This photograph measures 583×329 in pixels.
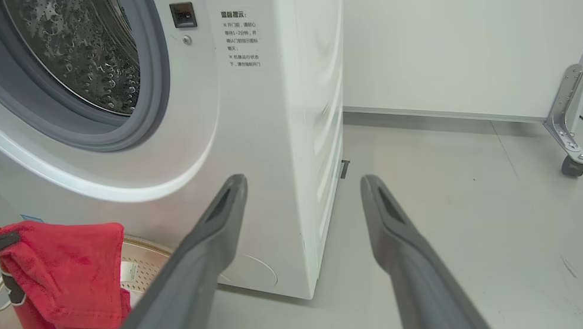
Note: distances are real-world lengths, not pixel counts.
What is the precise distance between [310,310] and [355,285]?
0.094 meters

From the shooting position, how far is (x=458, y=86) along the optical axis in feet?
2.535

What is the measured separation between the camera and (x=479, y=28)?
0.683m

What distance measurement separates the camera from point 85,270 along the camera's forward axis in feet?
0.916

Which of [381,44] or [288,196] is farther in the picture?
[381,44]

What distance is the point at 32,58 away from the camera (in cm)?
43.1

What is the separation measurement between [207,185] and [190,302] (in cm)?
30.6

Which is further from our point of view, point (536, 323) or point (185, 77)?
point (536, 323)

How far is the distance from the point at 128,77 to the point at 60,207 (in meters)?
0.327

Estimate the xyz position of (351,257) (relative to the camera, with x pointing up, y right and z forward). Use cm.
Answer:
(-18.1, 11.6, 56.4)

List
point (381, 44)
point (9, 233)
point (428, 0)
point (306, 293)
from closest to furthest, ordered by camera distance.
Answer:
point (9, 233) → point (306, 293) → point (428, 0) → point (381, 44)

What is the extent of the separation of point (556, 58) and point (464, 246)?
513 mm

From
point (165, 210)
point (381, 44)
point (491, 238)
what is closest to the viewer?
point (165, 210)

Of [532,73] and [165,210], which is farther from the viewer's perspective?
[532,73]

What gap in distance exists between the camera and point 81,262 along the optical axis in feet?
0.914

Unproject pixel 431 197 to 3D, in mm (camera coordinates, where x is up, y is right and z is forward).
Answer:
(-76, 326, 677)

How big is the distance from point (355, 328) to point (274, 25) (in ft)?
1.466

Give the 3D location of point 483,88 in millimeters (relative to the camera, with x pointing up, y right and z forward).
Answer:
(200, 500, 759)

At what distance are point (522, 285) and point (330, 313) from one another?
34.2 cm

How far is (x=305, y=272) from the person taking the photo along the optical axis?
1.398 ft

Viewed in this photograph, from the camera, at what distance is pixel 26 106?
38.5cm

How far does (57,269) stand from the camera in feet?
0.879

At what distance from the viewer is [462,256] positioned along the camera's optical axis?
0.548m
